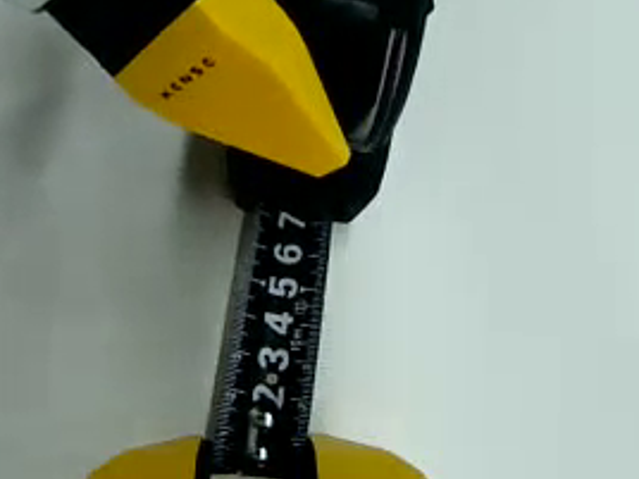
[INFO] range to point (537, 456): 14 centimetres
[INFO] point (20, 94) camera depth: 16 centimetres
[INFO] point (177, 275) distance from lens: 14 centimetres
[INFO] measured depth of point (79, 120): 16 centimetres
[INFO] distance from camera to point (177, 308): 14 centimetres
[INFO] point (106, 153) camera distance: 16 centimetres
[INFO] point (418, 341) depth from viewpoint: 15 centimetres
